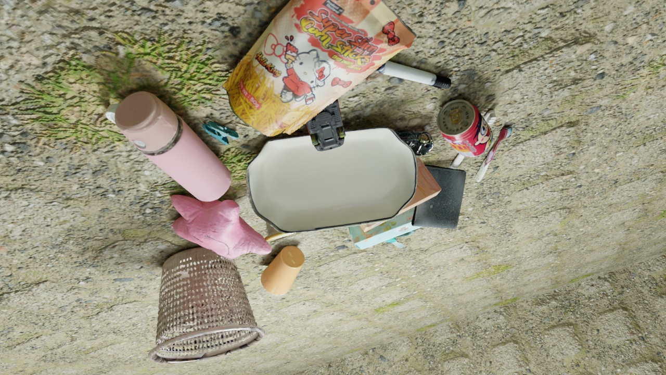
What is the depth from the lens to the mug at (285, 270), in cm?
112.0
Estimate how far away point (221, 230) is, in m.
0.80
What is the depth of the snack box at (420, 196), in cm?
82.4
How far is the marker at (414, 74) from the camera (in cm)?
65.2
